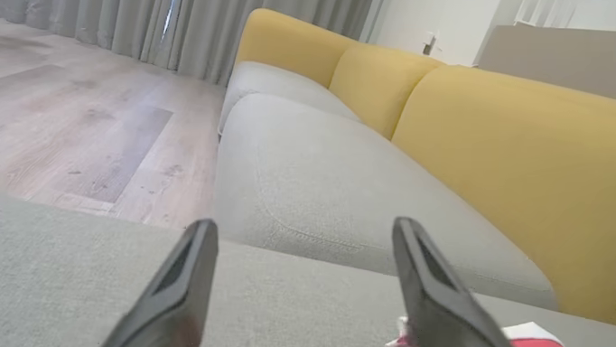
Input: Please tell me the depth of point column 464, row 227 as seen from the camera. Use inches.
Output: ~31.3 in
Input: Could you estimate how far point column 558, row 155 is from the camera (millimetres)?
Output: ~911 mm
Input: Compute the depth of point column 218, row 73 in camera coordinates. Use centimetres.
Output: ~362.6 cm
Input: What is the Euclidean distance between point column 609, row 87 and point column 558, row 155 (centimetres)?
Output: ~49.6 cm
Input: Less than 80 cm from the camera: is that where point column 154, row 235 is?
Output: yes
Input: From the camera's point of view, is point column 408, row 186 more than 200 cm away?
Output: no
